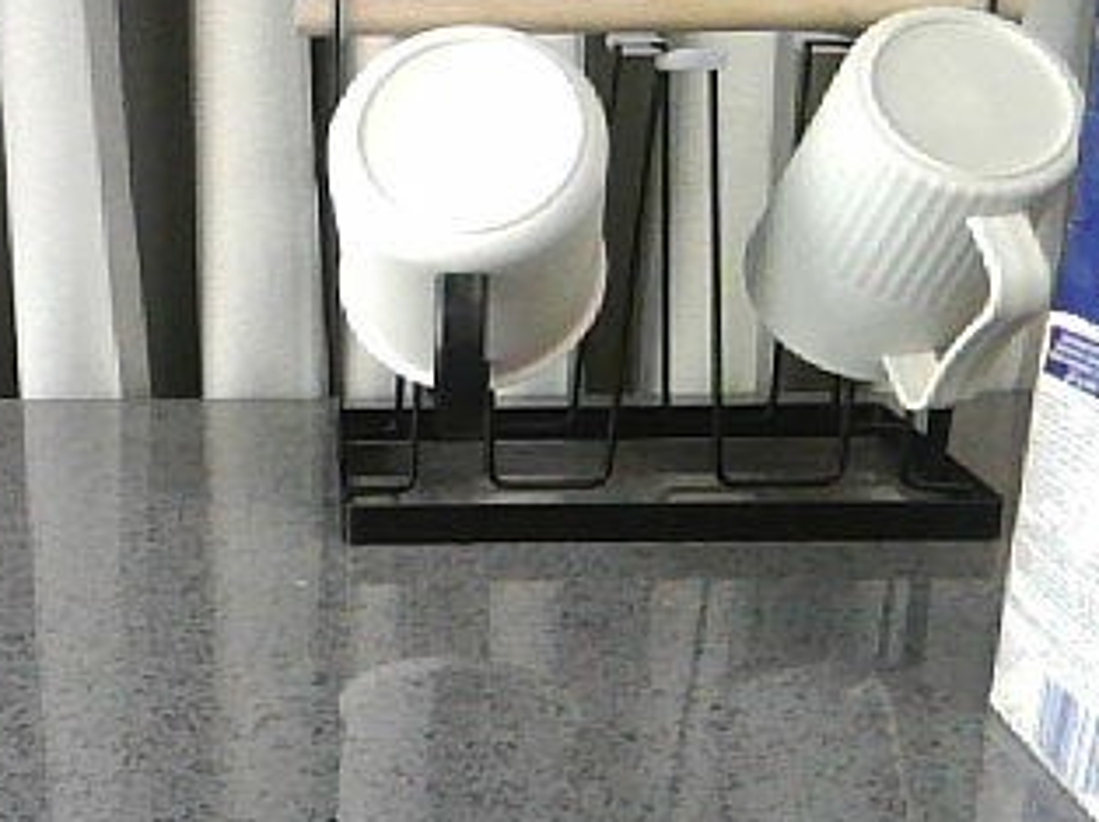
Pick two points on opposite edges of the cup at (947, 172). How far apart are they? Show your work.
True size: about 11.9 cm
Opposite edges: (846, 376), (1019, 28)
Size in pixels = sqrt((1019 - 846)^2 + (376 - 28)^2) = 389 px
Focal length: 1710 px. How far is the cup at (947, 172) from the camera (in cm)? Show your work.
Depth = focal length * true size / size in pixels = 1710 * 11.9 / 389 = 52.3 cm
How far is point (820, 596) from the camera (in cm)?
54.3
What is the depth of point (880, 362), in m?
0.574
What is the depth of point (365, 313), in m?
0.572
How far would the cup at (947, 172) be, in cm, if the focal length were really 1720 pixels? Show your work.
Depth = focal length * true size / size in pixels = 1720 * 11.9 / 389 = 52.6 cm
